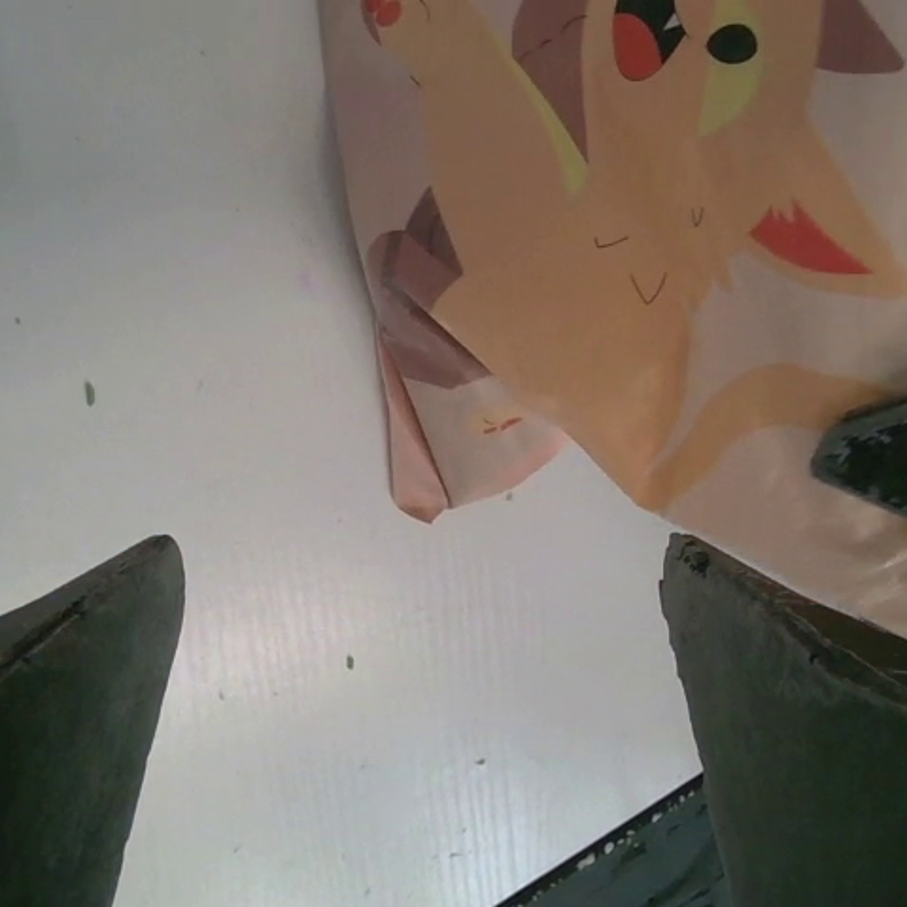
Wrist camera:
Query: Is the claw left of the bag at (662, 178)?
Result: yep
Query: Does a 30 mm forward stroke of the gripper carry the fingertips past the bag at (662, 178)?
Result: nope
